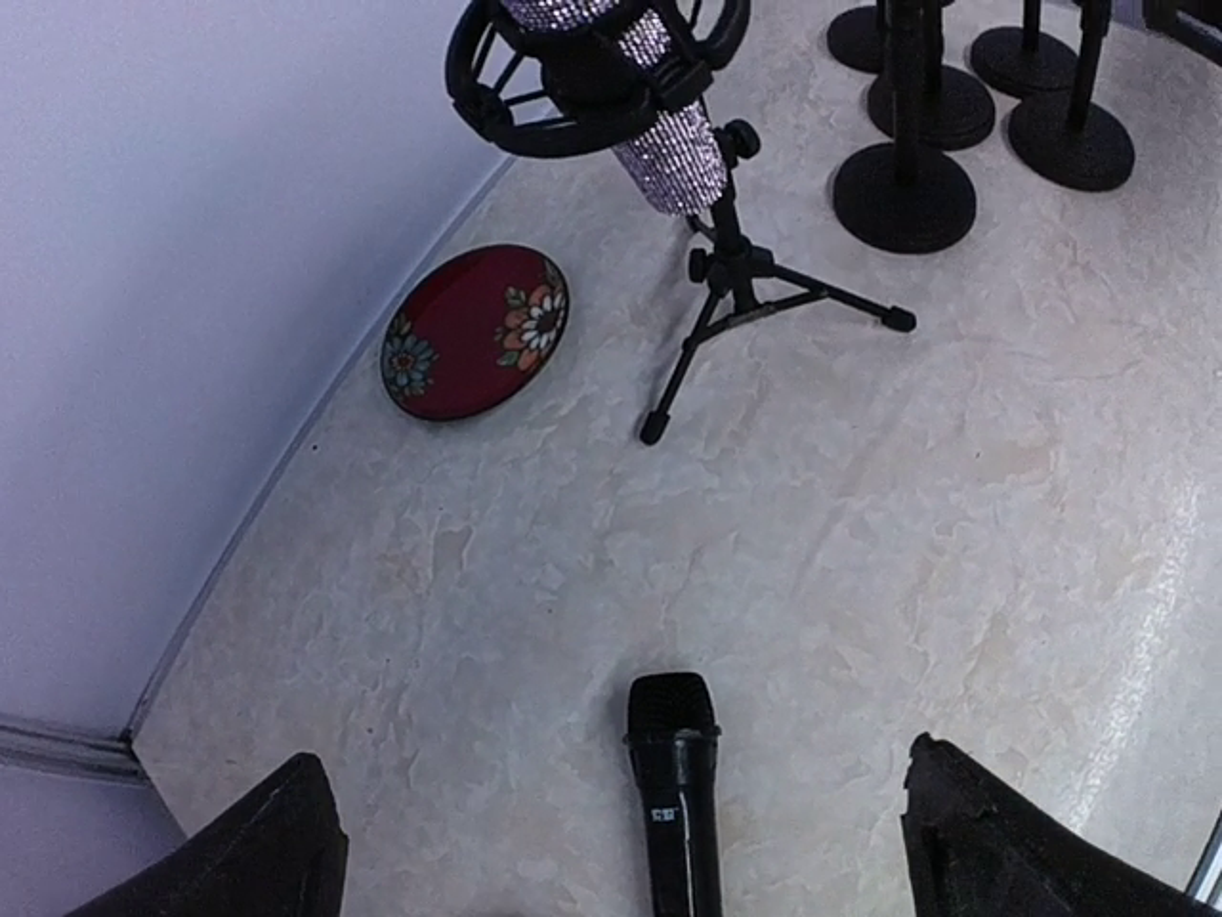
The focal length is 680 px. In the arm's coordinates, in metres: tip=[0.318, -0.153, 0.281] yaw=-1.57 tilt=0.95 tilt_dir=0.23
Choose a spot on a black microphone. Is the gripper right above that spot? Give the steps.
Black microphone: at (673, 730)
Going straight down, the gripper lands at: (777, 769)
Gap right in the image ≈ -0.046 m
Gap up in the image ≈ 0.023 m
Image right, in the arm's axes = (cos(yaw), sin(yaw)) = (cos(-1.57), sin(-1.57)) = (0.001, -1.000)
Image up, in the arm's axes = (-sin(yaw), cos(yaw)) = (1.000, 0.001)
Move = gap right * image right + gap up * image up = -0.046 * (0.001, -1.000) + 0.023 * (1.000, 0.001) = (0.023, 0.046) m
Target = tip + move = (0.318, -0.153) + (0.023, 0.046) = (0.341, -0.107) m
Length of the move = sqrt(0.023^2 + 0.046^2) = 0.051 m
Lined up (within 0.02 m)? 0.051 >= 0.02, so no
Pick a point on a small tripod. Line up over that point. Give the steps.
Small tripod: at (736, 262)
Going straight down, the gripper lands at: (777, 769)
Gap right in the image ≈ 0.014 m (as if seen from straight overhead; perspective puts the point's pixel left of the landing spot)
Gap up in the image ≈ 0.272 m
Image right, in the arm's axes = (cos(yaw), sin(yaw)) = (cos(-1.57), sin(-1.57)) = (0.001, -1.000)
Image up, in the arm's axes = (-sin(yaw), cos(yaw)) = (1.000, 0.001)
Move = gap right * image right + gap up * image up = 0.014 * (0.001, -1.000) + 0.272 * (1.000, 0.001) = (0.272, -0.014) m
Target = tip + move = (0.318, -0.153) + (0.272, -0.014) = (0.590, -0.167) m
Length of the move = sqrt(0.272^2 + (-0.014)^2) = 0.272 m
Lined up before moving (within 0.02 m)? 0.272 >= 0.02, so no
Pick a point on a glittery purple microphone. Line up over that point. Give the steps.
Glittery purple microphone: at (676, 167)
Going straight down, the gripper lands at: (777, 769)
Gap right in the image ≈ 0.007 m (as if seen from straight overhead; perspective puts the point's pixel left of the landing spot)
Gap up in the image ≈ 0.204 m
Image right, in the arm's axes = (cos(yaw), sin(yaw)) = (cos(-1.57), sin(-1.57)) = (0.001, -1.000)
Image up, in the arm's axes = (-sin(yaw), cos(yaw)) = (1.000, 0.001)
Move = gap right * image right + gap up * image up = 0.007 * (0.001, -1.000) + 0.204 * (1.000, 0.001) = (0.204, -0.007) m
Target = tip + move = (0.318, -0.153) + (0.204, -0.007) = (0.522, -0.160) m
Length of the move = sqrt(0.204^2 + (-0.007)^2) = 0.204 m
Lined up before moving (within 0.02 m)? 0.204 >= 0.02, so no
